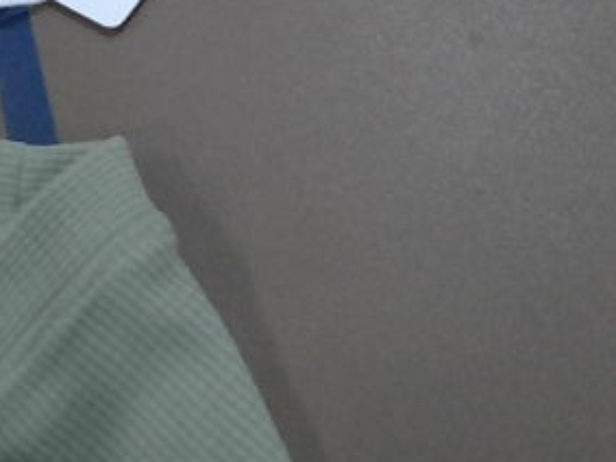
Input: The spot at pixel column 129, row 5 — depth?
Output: The camera is 20.9 centimetres from the spot at pixel column 129, row 5.
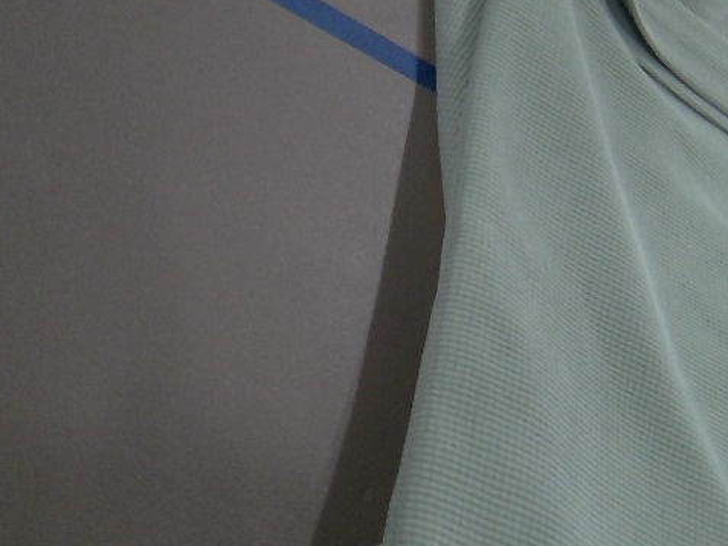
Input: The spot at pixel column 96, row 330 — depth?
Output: The camera is 16.1 centimetres from the spot at pixel column 96, row 330.
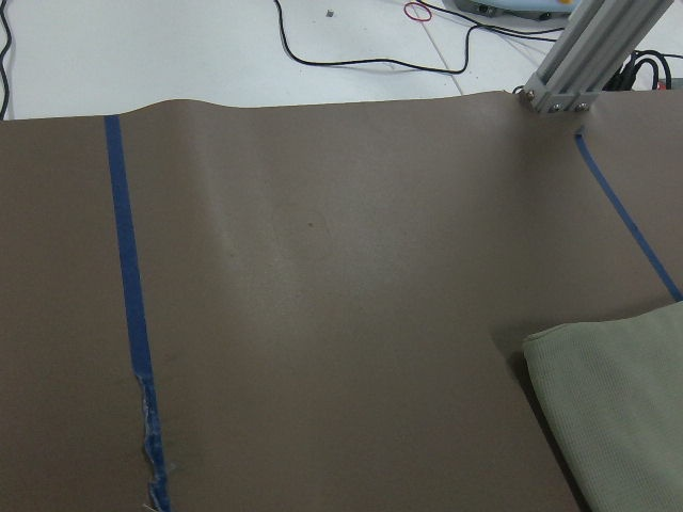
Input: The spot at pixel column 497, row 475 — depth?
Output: The camera is 29.0 centimetres from the spot at pixel column 497, row 475.
